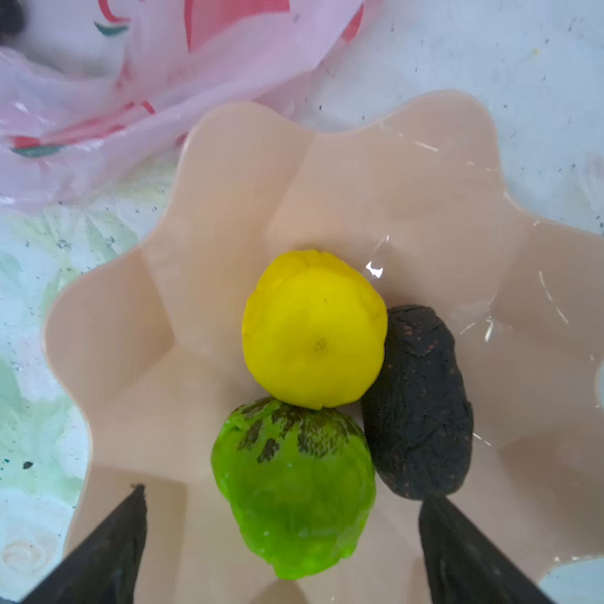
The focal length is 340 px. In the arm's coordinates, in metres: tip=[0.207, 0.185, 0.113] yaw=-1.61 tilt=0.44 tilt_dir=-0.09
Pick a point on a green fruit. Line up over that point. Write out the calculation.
Green fruit: at (292, 458)
Where the gripper would land: (278, 462)
Offset right in the image ≈ 0.005 m
Offset up in the image ≈ 0.001 m
Image right, in the arm's axes = (cos(yaw), sin(yaw)) = (cos(-1.61), sin(-1.61)) = (-0.039, -0.999)
Image up, in the arm's axes = (-sin(yaw), cos(yaw)) = (0.999, -0.039)
Move = offset right × image right + offset up × image up = 0.005 × (-0.039, -0.999) + 0.001 × (0.999, -0.039) = (0.001, -0.005) m
Target = tip + move = (0.207, 0.185) + (0.001, -0.005) = (0.208, 0.180) m
Length of the move = √(0.001² + (-0.005)²) = 0.005 m
Lined up already (within 0.02 m)? 0.005 < 0.02, so yes
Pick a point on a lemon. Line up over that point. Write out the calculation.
Lemon: at (315, 313)
Where the gripper would land: (278, 462)
Offset right in the image ≈ 0.014 m
Offset up in the image ≈ 0.052 m
Image right, in the arm's axes = (cos(yaw), sin(yaw)) = (cos(-1.61), sin(-1.61)) = (-0.039, -0.999)
Image up, in the arm's axes = (-sin(yaw), cos(yaw)) = (0.999, -0.039)
Move = offset right × image right + offset up × image up = 0.014 × (-0.039, -0.999) + 0.052 × (0.999, -0.039) = (0.051, -0.016) m
Target = tip + move = (0.207, 0.185) + (0.051, -0.016) = (0.258, 0.169) m
Length of the move = √(0.051² + (-0.016)²) = 0.053 m
Lined up already (within 0.02 m)? 0.053 ≥ 0.02, so no
